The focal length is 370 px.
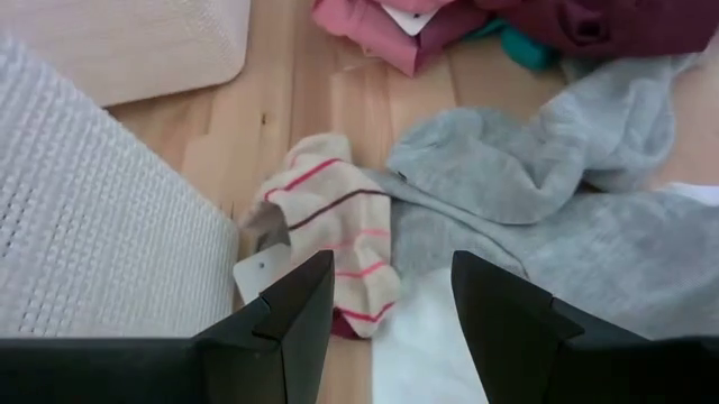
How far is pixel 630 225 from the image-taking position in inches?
6.20

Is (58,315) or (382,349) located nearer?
(58,315)

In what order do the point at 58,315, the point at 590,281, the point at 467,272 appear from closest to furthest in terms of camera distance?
1. the point at 467,272
2. the point at 58,315
3. the point at 590,281

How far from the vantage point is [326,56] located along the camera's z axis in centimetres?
29.4

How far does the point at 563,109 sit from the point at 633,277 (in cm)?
7.5

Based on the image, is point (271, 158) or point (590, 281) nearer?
point (590, 281)

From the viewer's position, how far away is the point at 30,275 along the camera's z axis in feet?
0.370

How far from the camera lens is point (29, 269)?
113 millimetres

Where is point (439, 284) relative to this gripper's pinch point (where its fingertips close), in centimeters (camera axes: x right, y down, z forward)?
(2.9, 2.1, 7.4)

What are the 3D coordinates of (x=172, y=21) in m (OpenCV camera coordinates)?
(-0.133, -0.128, 0.251)

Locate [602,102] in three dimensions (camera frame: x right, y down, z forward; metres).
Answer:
(0.115, -0.049, 0.173)

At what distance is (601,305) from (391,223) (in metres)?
0.102

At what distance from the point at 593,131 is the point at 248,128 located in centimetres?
23.2

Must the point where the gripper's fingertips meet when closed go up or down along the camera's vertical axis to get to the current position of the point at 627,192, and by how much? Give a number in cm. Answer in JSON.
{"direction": "up", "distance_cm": 2.5}

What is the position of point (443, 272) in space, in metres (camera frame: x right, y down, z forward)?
(0.040, 0.033, 0.180)

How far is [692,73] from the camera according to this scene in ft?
0.649

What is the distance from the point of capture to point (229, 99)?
308 mm

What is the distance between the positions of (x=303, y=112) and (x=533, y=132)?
0.169m

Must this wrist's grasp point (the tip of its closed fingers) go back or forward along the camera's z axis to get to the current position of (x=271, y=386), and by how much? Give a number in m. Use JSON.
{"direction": "back", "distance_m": 0.056}

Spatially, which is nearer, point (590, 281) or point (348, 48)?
point (590, 281)

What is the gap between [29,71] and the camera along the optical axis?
12.2cm

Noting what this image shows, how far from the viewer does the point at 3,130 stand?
111mm

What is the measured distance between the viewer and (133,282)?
15.1cm

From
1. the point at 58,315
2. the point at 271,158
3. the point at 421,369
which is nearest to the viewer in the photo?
the point at 58,315

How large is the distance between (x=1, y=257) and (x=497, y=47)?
271 mm

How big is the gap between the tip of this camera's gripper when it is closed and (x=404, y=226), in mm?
84

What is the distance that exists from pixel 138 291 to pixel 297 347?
0.397ft
